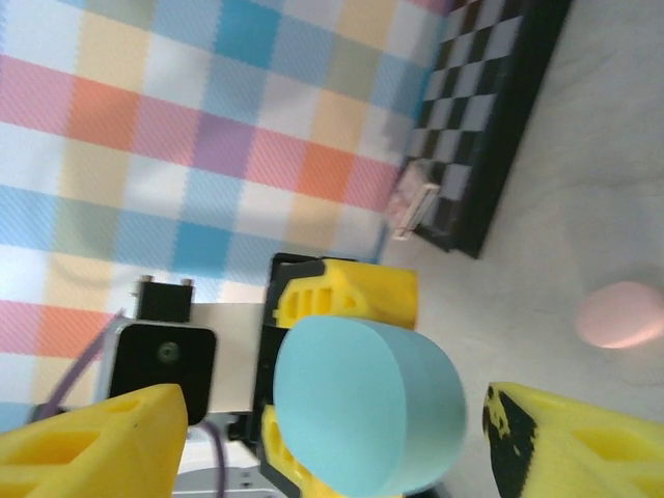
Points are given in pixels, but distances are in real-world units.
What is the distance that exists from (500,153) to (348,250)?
362mm

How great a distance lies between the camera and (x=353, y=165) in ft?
2.347

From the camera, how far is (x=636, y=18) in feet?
1.118

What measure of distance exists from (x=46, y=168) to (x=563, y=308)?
0.684m

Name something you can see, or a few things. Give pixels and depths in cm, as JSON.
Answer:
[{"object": "case", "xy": [368, 406], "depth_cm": 9.4}]

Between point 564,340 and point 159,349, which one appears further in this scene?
point 564,340

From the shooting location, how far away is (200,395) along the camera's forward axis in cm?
17.0

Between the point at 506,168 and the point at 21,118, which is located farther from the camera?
the point at 21,118

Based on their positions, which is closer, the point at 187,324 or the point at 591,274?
the point at 187,324

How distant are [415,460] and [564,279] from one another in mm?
333

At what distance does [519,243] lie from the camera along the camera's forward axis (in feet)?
1.364

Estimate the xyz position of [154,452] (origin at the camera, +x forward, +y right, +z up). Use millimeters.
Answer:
(79, -34, -39)

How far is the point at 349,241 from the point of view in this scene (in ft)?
2.451

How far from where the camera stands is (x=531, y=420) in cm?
7.1

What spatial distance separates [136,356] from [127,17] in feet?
1.959

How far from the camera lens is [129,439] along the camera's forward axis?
0.069 meters

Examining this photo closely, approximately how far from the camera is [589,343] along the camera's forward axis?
32.6 cm

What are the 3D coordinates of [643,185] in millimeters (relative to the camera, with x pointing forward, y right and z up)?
(309, 242, 50)
